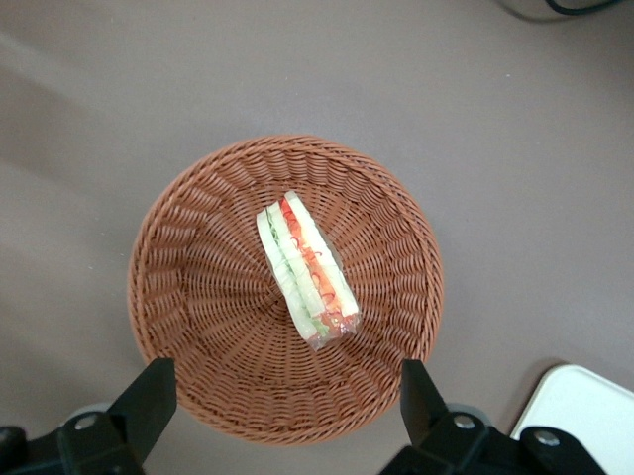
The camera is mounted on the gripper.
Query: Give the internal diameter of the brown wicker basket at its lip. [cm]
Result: 27.3 centimeters
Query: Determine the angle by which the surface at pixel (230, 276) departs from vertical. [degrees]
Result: 88°
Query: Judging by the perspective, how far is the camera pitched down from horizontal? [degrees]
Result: 87°
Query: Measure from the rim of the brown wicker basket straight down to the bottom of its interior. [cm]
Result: 4.6 centimeters
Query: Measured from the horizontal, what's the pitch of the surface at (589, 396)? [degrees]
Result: 1°
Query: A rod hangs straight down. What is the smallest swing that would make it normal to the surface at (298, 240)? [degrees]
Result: 45°
